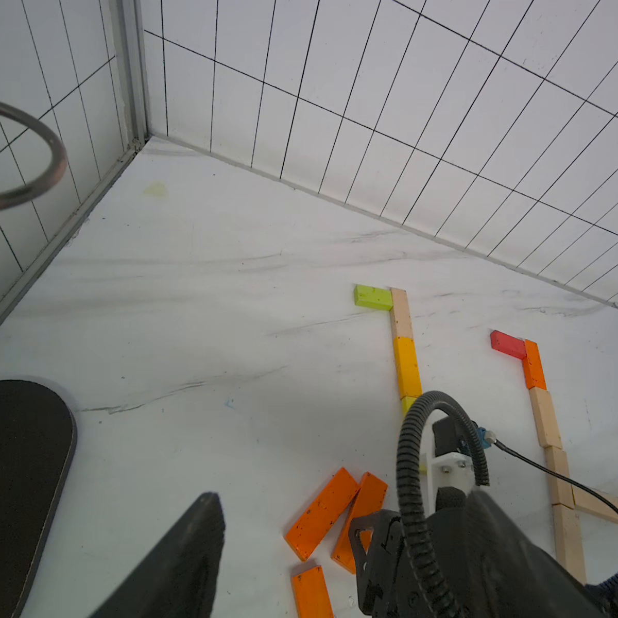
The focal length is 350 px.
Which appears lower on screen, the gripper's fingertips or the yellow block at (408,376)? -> In the picture, the gripper's fingertips appear lower than the yellow block at (408,376).
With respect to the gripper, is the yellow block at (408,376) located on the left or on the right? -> Right.
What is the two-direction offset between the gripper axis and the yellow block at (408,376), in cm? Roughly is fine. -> It's 10 centimeters right and 21 centimeters down in the gripper's frame.
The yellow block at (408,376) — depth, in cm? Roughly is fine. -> 49 centimeters.
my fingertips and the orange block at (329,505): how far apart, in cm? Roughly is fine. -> 31 centimeters.
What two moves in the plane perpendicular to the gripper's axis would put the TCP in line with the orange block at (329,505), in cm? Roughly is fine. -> 1 centimeter left, then 25 centimeters down.
